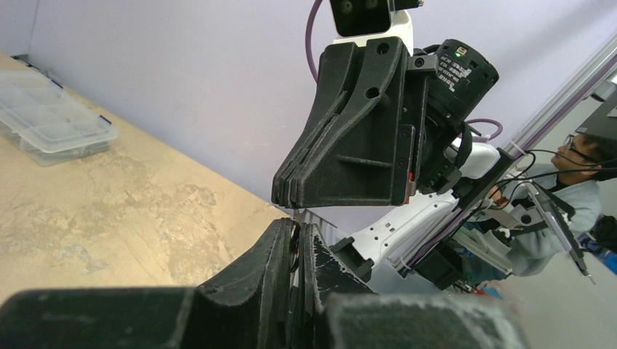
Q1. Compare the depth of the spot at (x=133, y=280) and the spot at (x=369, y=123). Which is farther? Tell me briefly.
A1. The spot at (x=133, y=280), I'd say.

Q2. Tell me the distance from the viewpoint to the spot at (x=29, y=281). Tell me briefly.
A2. Roughly 35.7 cm from the viewpoint.

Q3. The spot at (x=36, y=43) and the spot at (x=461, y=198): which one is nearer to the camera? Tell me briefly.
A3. The closer one is the spot at (x=461, y=198).

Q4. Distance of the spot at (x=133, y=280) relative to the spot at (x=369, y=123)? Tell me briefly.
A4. Somewhere around 40.6 cm.

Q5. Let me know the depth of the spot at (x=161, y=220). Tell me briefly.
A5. Looks like 53.3 cm.

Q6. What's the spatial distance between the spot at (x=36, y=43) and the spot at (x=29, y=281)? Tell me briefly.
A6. 61.5 cm or so.

